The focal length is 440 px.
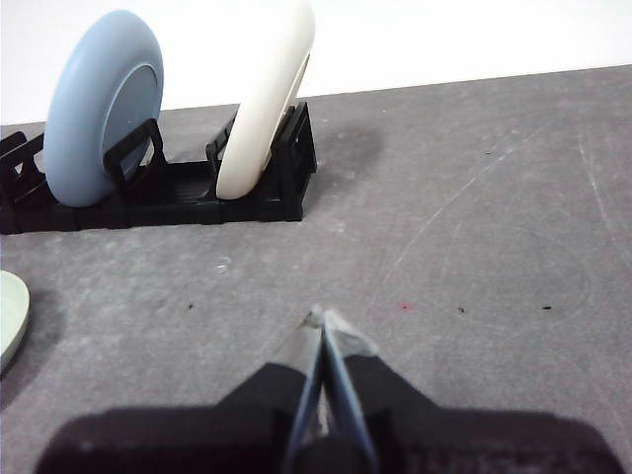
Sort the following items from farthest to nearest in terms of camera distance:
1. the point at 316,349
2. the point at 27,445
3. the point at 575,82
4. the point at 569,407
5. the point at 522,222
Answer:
the point at 575,82
the point at 522,222
the point at 27,445
the point at 569,407
the point at 316,349

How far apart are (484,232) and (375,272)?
0.322 ft

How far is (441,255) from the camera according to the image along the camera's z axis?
0.347m

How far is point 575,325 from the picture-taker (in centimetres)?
27.2

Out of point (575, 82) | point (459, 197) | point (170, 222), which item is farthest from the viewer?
point (575, 82)

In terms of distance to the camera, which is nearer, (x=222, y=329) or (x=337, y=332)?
(x=337, y=332)

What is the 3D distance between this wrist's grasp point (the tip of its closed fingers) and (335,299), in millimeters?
188

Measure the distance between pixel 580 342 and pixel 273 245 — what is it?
0.239 m

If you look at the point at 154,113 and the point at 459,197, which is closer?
the point at 459,197

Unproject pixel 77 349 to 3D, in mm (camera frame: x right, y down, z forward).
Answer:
(-172, 79, 313)

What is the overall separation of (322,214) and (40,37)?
0.662 meters

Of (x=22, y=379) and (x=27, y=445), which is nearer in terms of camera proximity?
(x=27, y=445)

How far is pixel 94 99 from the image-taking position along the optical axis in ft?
1.208

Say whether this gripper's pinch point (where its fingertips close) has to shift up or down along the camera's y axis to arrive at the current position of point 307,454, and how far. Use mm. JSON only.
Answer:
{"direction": "down", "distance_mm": 22}

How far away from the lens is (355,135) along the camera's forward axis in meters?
0.580

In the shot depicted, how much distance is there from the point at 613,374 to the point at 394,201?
0.756ft

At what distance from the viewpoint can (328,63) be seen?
0.723 metres

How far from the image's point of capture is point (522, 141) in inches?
19.46

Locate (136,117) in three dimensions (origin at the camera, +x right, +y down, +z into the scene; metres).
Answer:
(-0.191, -0.122, 0.457)

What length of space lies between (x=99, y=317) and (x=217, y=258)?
0.328 feet

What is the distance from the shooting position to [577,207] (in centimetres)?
37.5

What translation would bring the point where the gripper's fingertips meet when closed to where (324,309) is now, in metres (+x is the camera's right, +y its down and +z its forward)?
(0.000, 0.026, 0.180)

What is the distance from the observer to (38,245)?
0.443m

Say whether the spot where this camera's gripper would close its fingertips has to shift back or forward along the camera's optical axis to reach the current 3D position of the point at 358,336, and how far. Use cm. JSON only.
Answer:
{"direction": "forward", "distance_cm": 15.4}

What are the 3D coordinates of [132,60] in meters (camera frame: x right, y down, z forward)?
(-0.172, -0.158, 0.402)

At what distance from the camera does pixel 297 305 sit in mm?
321

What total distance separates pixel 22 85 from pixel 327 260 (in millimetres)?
765
